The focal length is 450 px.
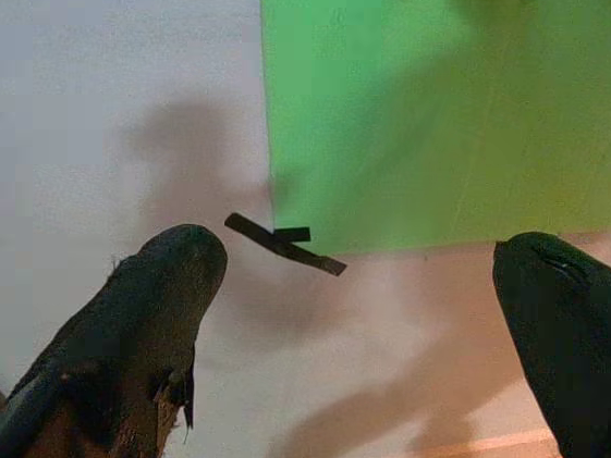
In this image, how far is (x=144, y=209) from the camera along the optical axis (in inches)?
14.07

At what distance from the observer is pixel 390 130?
336 millimetres

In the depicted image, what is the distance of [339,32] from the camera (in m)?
0.284

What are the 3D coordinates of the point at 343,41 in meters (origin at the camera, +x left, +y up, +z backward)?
(-0.025, 0.124, -0.289)

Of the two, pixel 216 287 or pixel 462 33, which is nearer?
pixel 216 287

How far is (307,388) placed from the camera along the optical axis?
0.580m

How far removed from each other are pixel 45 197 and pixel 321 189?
0.213 metres

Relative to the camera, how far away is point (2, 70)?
0.901 ft

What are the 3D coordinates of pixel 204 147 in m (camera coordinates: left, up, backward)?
(0.075, 0.060, -0.328)

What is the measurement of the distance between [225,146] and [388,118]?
0.123 metres

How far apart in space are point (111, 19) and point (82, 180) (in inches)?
4.87

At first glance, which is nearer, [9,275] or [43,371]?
[43,371]

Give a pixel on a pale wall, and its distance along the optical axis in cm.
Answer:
[105,97], 29.4 cm

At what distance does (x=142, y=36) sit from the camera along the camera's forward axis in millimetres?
273

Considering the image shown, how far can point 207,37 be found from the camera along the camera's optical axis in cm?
27.8

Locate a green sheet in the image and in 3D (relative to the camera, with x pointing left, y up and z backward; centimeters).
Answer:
[453, 108], at (-11.2, 9.1, -32.9)

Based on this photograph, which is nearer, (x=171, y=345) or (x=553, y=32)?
(x=171, y=345)

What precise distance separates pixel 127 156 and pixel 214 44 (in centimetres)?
10.6

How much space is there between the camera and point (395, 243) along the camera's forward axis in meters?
0.418
